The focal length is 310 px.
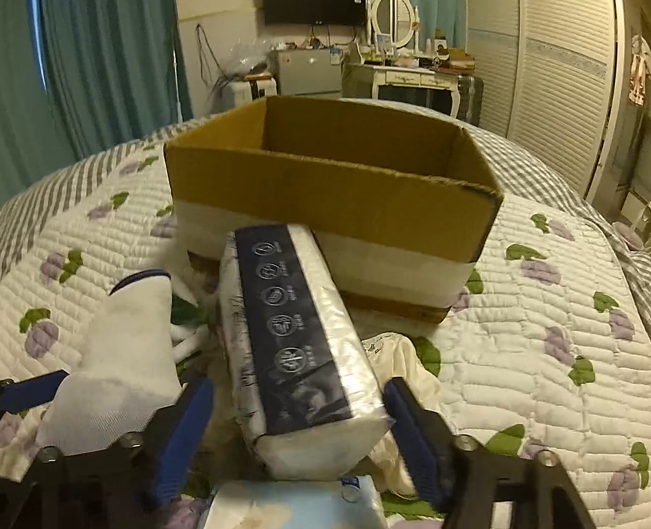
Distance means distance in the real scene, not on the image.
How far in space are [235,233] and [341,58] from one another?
1.948 m

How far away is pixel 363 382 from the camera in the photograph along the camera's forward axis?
0.099m

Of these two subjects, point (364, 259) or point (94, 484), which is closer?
point (94, 484)

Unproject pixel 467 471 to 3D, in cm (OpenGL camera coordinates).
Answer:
(3.7, -5.0, -5.9)

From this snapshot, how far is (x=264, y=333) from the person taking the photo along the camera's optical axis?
112 millimetres

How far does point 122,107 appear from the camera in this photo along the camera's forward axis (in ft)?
5.115

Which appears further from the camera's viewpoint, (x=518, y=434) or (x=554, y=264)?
(x=554, y=264)

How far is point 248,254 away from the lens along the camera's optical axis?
0.144m

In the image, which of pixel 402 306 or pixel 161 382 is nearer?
pixel 161 382

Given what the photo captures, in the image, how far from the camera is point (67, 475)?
1.76 inches

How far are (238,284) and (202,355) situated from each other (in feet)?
0.288

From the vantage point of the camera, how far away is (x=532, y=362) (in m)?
0.179

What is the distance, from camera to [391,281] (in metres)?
0.198

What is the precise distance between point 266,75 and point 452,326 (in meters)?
1.752

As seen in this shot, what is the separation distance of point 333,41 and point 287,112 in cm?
206.3

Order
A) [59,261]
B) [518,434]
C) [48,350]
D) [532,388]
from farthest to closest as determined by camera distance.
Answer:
[59,261] > [48,350] > [532,388] > [518,434]

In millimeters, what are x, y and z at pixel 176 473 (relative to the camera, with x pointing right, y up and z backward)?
(-42, -59, -65)

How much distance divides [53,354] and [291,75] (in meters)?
1.811

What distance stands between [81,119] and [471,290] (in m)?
2.323

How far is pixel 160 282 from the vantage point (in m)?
0.167

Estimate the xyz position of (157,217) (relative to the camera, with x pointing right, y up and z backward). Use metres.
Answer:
(-0.183, 0.056, -0.304)

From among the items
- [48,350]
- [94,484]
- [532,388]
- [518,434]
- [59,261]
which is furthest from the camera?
[59,261]

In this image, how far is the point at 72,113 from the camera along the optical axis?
1.340 metres
